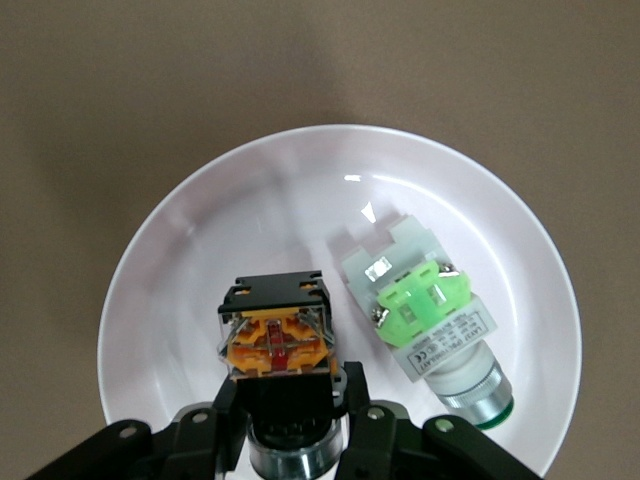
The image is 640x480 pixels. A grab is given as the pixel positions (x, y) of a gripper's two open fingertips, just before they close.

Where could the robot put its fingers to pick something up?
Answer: [[365, 359], [495, 280]]

